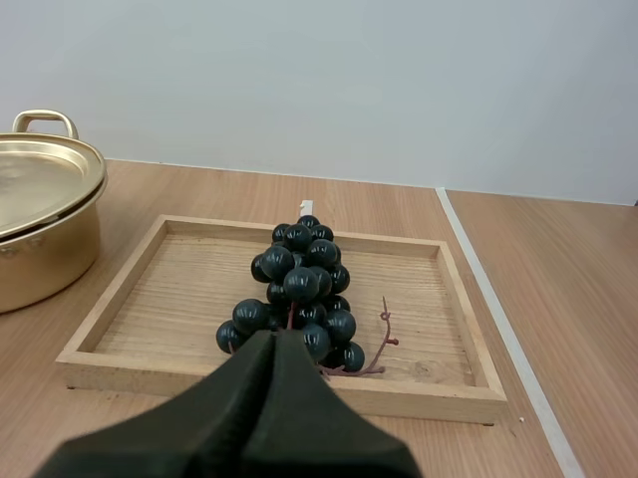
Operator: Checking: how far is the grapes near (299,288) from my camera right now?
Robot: About 0.227 m.
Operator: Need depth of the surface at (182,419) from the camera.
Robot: About 0.060 m.
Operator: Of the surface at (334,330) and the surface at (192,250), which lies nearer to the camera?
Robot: The surface at (334,330).
